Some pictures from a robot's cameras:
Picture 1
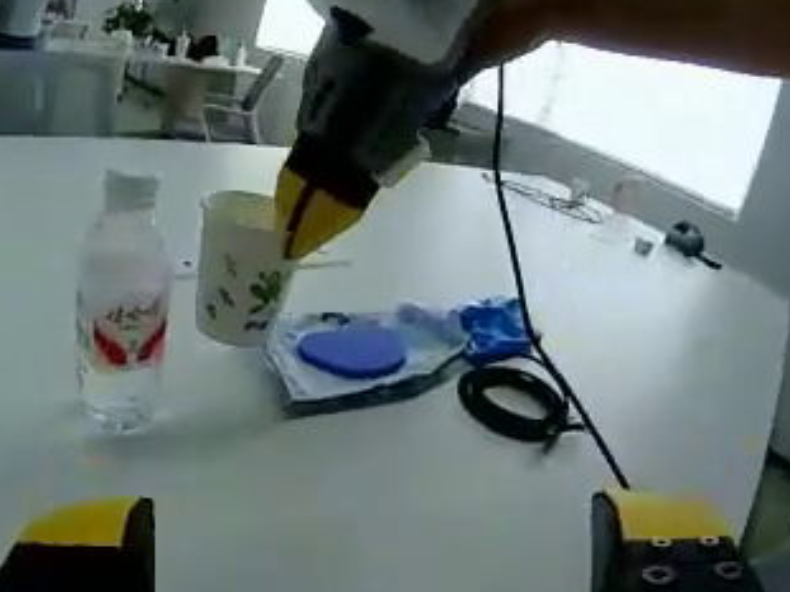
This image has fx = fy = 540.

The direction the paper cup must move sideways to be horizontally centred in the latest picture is right.
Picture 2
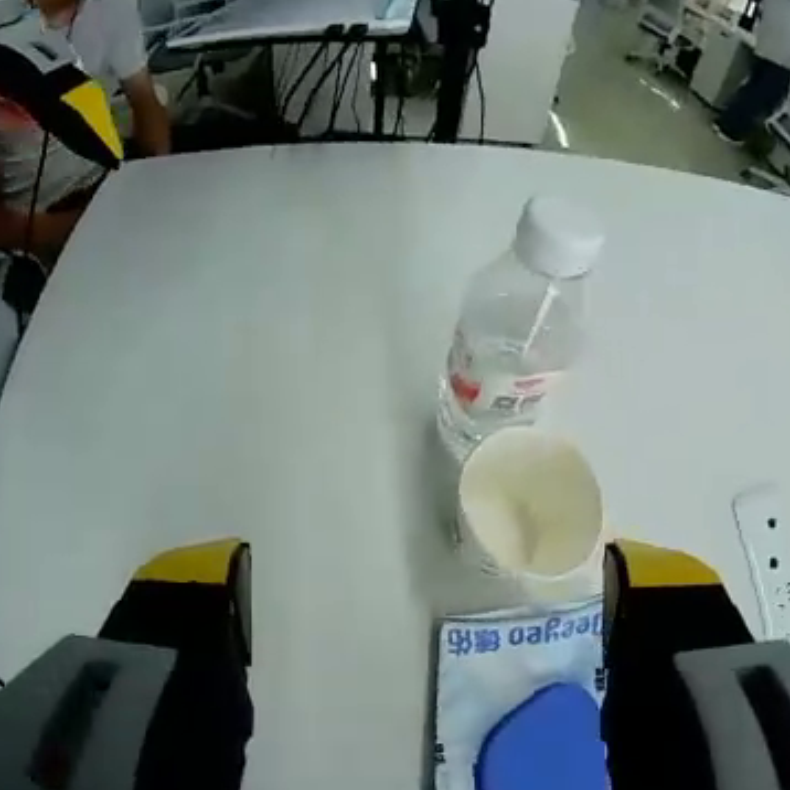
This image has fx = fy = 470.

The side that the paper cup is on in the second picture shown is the right.
